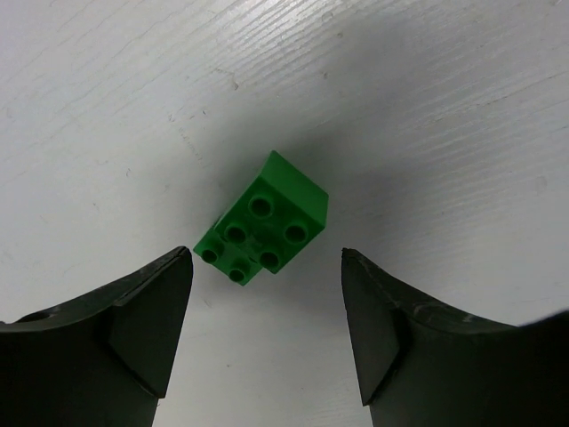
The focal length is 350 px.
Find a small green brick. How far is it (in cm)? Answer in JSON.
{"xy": [224, 255], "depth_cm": 16.5}
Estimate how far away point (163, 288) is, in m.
0.113
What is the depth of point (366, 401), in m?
0.105
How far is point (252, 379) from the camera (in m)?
0.224
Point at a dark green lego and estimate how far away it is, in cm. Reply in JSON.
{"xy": [279, 213], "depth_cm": 12.8}
